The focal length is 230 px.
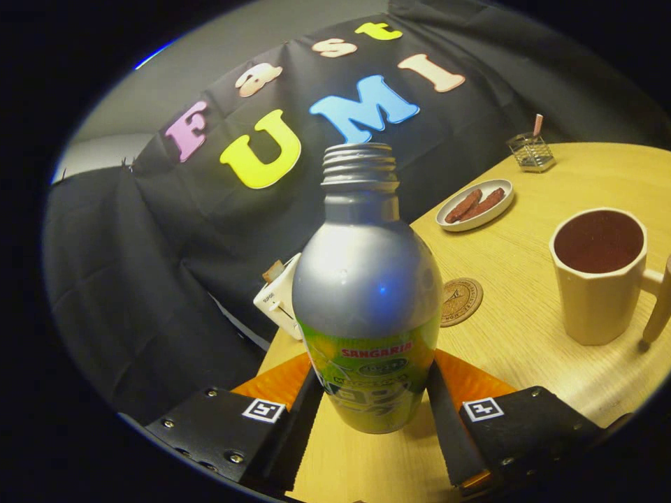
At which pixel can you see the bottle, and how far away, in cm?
(366, 293), 7.3 cm

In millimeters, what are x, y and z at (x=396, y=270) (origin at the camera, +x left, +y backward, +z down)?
(-20, -75, 7)

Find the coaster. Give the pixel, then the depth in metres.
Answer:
[461, 300], 0.273 metres

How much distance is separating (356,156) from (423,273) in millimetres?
54

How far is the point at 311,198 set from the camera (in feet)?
2.549

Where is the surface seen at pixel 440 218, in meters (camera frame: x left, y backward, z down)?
(-0.254, -0.514, -0.097)

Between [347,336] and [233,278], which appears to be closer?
[347,336]

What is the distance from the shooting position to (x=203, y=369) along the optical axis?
649 millimetres

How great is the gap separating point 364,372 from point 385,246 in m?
0.060

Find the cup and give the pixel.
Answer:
(598, 279)

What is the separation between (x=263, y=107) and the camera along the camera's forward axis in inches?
28.80

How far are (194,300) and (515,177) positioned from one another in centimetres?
124.0

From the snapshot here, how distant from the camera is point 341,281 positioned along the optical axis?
0.076 m

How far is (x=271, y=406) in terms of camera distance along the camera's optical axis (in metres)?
0.069

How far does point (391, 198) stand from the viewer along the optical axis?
8.2 cm

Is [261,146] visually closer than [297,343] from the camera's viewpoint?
No

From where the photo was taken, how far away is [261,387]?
9.2cm

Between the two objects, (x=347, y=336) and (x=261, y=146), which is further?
(x=261, y=146)

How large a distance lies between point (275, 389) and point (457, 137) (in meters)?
0.919

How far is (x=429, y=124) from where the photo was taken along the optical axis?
661 mm
